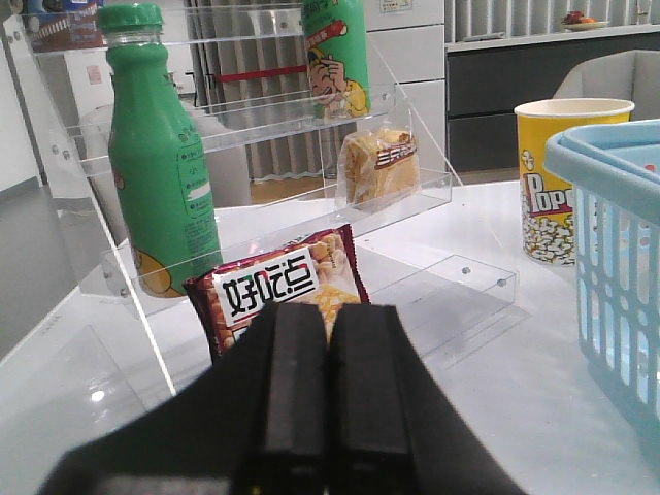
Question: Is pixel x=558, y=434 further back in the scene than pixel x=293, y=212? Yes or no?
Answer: No.

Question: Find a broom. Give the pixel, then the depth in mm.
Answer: Not visible.

